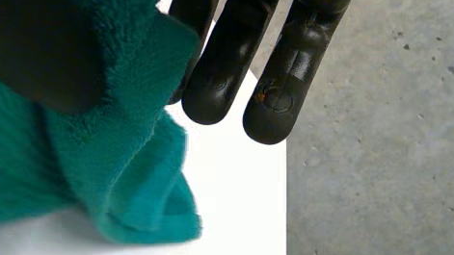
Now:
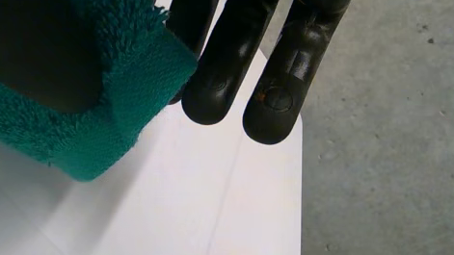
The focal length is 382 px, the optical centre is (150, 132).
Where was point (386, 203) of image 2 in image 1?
[371, 207]
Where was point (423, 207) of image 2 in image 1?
[407, 209]
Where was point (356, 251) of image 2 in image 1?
out of view
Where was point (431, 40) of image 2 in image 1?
[406, 47]
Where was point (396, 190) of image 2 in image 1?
[380, 193]
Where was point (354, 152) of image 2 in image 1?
[338, 157]
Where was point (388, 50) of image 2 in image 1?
[367, 57]
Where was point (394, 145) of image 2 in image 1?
[377, 150]
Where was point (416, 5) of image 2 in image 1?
[391, 12]
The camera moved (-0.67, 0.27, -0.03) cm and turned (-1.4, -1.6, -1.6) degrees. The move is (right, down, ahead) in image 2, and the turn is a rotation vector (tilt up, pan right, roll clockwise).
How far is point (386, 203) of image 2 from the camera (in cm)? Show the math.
Same point in image 1: (371, 207)
Lens distortion: small
With the camera's turn undone = (371, 207) rotated by (1.4, 1.6, 1.6) degrees = (382, 205)
Parallax in x = 382 - 386 = -4 px, too small to triangulate
Depth ~ 69.7 cm
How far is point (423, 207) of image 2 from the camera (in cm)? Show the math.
Same point in image 1: (407, 209)
Lens distortion: small
With the camera's turn undone = (407, 209) rotated by (1.4, 1.6, 1.6) degrees = (419, 208)
Parallax in x = 419 - 423 = -4 px, too small to triangulate
Depth ~ 67.7 cm
